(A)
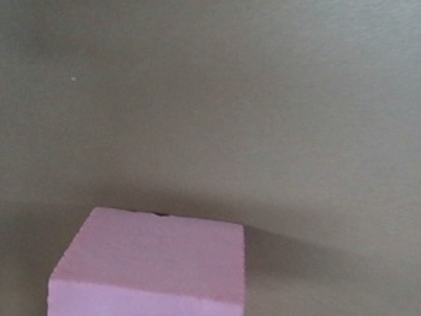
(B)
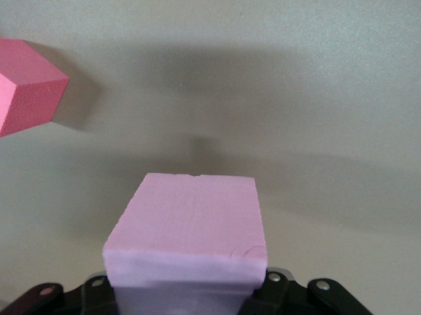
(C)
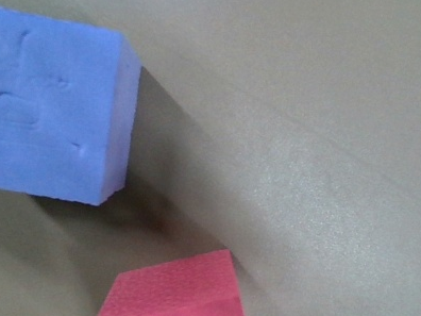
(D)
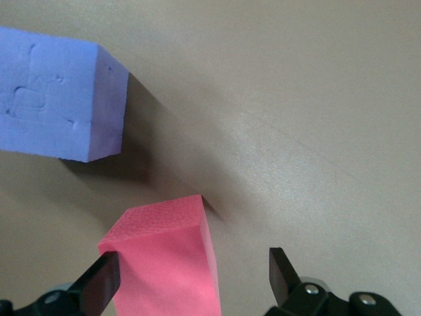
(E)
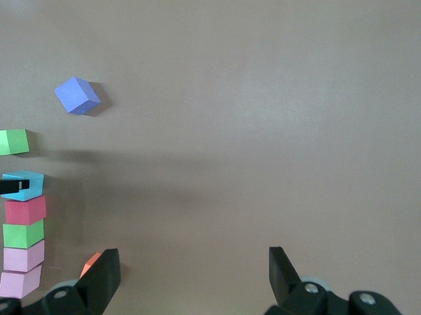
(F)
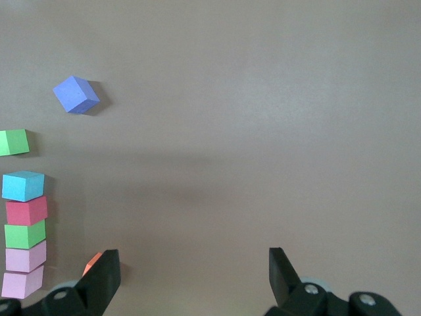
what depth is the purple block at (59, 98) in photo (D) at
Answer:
Maybe 12.6 cm.
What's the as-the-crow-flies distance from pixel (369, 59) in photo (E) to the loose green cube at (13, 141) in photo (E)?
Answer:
They're about 86.7 cm apart.
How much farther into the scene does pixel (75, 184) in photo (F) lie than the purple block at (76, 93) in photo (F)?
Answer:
I'd say 9.9 cm.
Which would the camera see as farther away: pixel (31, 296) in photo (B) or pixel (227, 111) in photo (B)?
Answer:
It's pixel (227, 111) in photo (B).
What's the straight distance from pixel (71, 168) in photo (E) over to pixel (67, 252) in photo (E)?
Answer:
24.1 cm
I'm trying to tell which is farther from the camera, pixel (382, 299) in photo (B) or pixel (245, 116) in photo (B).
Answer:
Pixel (382, 299) in photo (B) is the farther one.
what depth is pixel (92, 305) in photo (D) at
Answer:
Estimated at 11.5 cm.
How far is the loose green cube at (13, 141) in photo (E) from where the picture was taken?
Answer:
Roughly 61.2 cm from the viewpoint.
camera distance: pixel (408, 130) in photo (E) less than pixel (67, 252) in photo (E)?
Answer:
Yes
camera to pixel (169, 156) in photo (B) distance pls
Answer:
About 26.9 cm.
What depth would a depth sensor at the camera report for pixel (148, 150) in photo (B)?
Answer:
27.2 cm or so.
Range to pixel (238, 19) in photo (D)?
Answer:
About 18.3 cm from the camera.
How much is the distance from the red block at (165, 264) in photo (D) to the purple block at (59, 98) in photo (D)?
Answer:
Just about 10.3 cm.
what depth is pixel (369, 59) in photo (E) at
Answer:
It's about 58.1 cm away.
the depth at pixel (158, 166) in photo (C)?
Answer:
About 20.9 cm.
